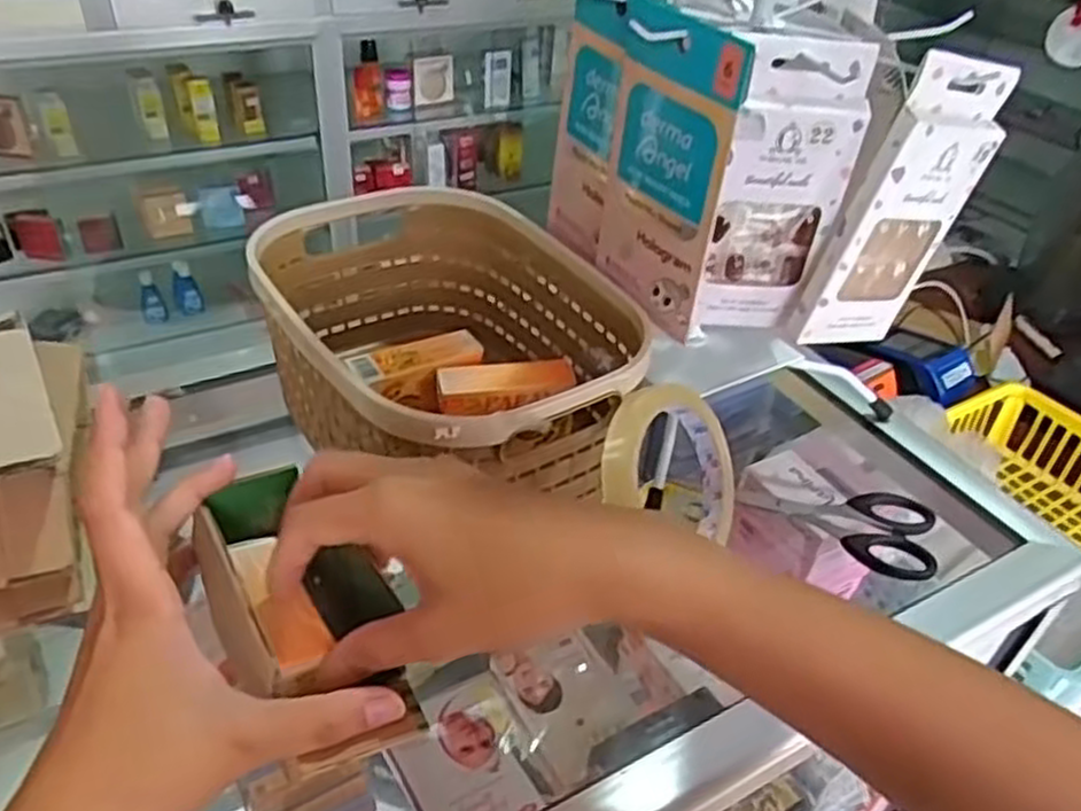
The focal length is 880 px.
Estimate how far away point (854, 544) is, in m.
0.487
